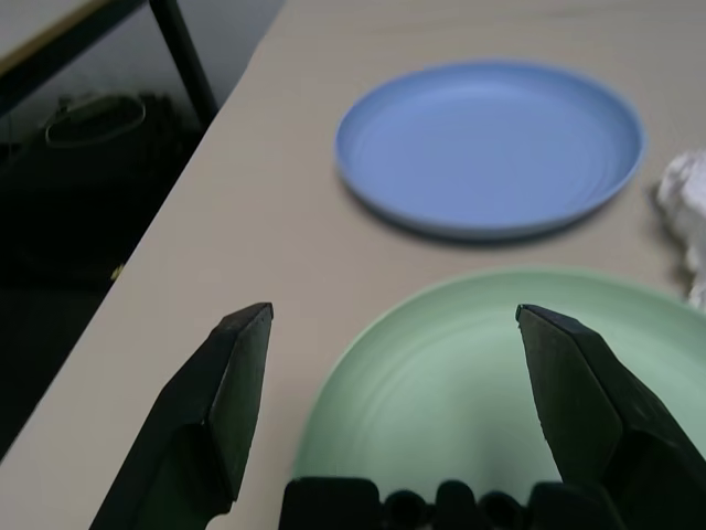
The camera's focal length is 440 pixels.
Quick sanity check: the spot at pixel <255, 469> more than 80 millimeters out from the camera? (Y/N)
Y.
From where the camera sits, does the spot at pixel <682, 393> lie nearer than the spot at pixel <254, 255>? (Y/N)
Y.
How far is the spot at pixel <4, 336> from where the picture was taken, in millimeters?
819 millimeters.
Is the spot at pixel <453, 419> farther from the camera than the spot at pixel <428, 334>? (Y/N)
N.
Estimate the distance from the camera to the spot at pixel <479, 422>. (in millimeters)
182 millimeters.
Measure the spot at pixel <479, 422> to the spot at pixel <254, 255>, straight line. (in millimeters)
163 millimeters.
